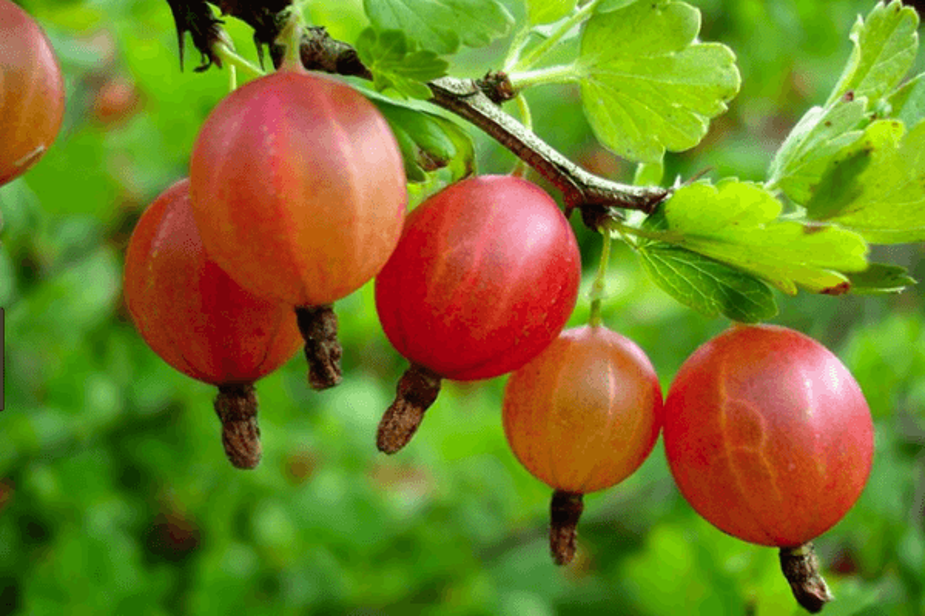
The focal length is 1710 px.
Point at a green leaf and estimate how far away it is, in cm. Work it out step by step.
Pixel: (762, 236)
Endpoints: (665, 204), (861, 270)
Size in pixels = sqrt((861 - 665)^2 + (270 - 204)^2) = 207 px
Actual size ≈ 2.0 cm
Depth = focal length * actual size / size in pixels = 1710 * 2.0 / 207 = 16.5 cm
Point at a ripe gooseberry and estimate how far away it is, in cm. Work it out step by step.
Pixel: (298, 196)
Endpoints: (279, 70), (332, 384)
Size in pixels = sqrt((332 - 279)^2 + (384 - 70)^2) = 318 px
Actual size ≈ 2.7 cm
Depth = focal length * actual size / size in pixels = 1710 * 2.7 / 318 = 14.5 cm
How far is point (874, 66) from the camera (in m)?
0.180
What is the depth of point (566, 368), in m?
0.179
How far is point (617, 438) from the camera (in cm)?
17.7
